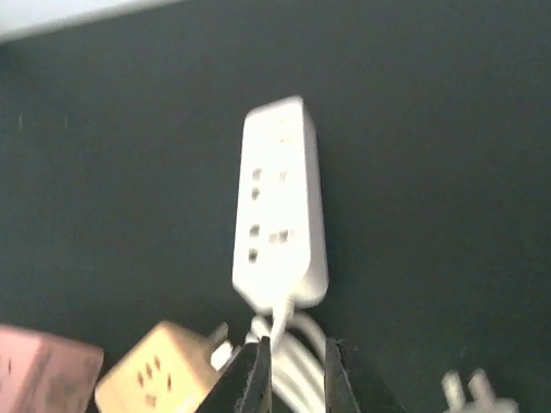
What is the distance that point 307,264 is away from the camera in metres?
0.237

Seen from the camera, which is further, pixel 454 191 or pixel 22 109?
pixel 22 109

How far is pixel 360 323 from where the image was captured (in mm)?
259

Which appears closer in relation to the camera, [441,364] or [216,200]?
[441,364]

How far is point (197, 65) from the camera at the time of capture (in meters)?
0.456

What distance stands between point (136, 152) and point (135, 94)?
90 millimetres

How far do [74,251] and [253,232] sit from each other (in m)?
0.209

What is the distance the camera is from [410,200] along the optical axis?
28.6 centimetres

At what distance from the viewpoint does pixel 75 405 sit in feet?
0.964

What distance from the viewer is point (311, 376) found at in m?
0.229

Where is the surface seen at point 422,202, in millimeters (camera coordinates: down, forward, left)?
(-3, 282, -98)

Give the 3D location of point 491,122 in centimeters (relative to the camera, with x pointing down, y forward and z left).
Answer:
(-5.8, 29.0, -15.0)

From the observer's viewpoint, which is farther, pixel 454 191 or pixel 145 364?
pixel 454 191

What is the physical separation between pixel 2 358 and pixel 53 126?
12.22 inches

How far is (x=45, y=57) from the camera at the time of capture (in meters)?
0.609

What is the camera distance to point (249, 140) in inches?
12.64

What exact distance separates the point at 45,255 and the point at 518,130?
0.409m

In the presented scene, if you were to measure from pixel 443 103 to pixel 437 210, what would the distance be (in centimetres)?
9.0

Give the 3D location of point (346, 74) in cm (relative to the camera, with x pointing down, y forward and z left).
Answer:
(-11.3, 36.6, -6.1)

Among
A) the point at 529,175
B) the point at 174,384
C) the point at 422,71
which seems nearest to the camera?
the point at 174,384

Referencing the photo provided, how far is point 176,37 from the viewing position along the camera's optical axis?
1.638ft

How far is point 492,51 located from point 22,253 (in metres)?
0.453

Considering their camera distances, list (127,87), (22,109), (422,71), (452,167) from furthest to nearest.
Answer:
(22,109)
(127,87)
(422,71)
(452,167)
